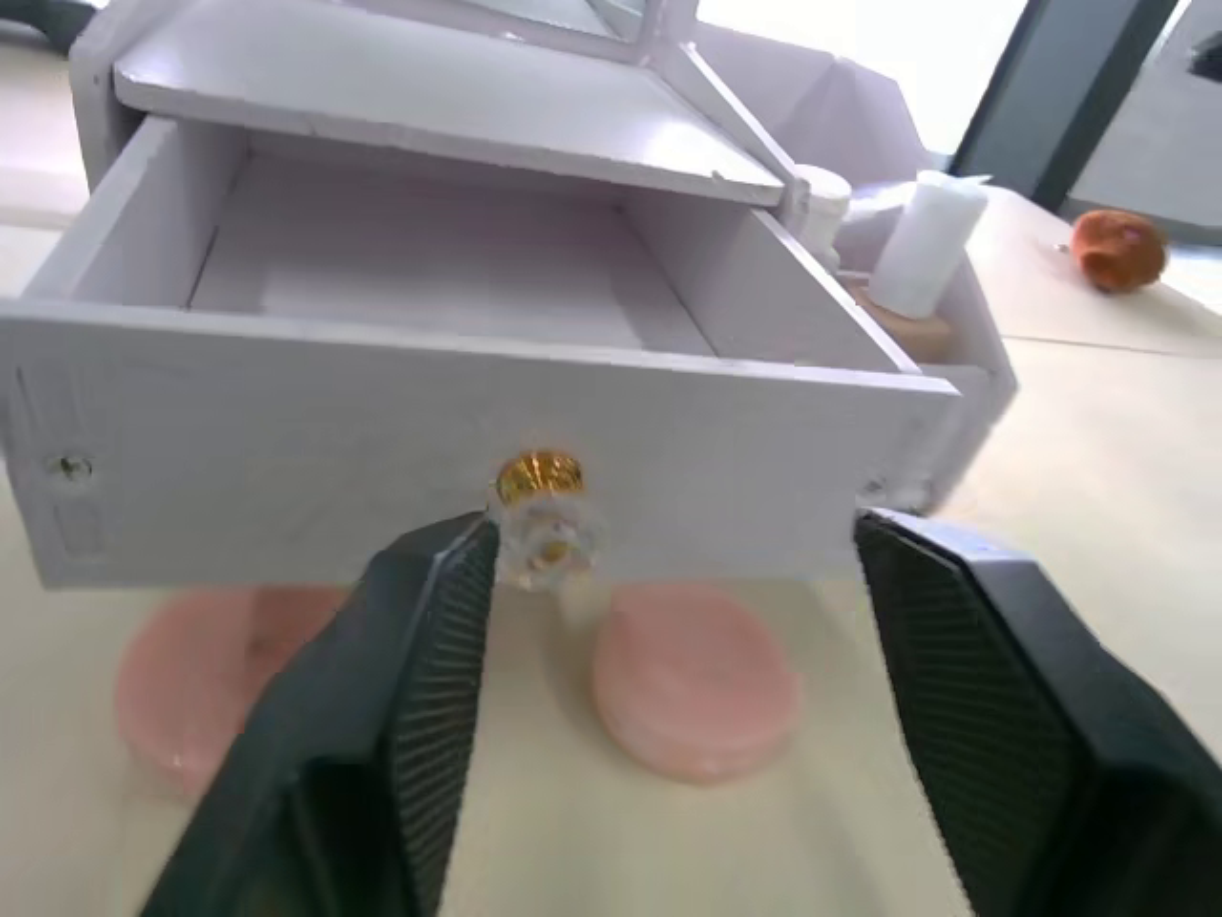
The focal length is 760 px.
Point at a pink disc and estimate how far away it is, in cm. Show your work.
Location: (697, 692)
Edge pixels: (594, 683), (799, 683)
Size in pixels = 799 - 594 = 205 px
Physical size ≈ 5.8 cm
Distance = focal length · physical size / size in pixels = 760 · 5.8 / 205 = 21.5 cm
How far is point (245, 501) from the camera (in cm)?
10.7
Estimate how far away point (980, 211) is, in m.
0.255
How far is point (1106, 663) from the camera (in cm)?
6.1
